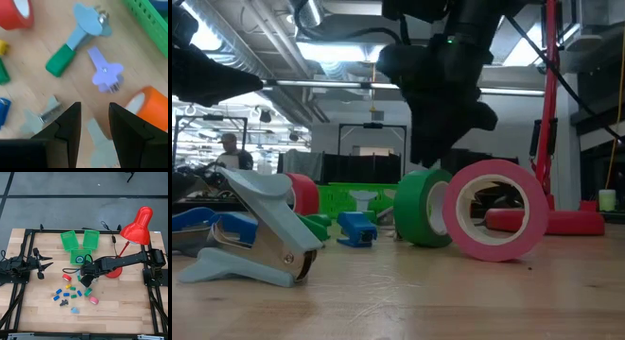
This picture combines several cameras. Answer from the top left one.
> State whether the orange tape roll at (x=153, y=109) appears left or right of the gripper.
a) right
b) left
a
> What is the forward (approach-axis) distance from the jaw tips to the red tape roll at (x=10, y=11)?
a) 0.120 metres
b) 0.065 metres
b
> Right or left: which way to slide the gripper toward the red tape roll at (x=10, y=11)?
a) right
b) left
b
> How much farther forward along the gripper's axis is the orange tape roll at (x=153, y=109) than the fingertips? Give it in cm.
1.4 centimetres
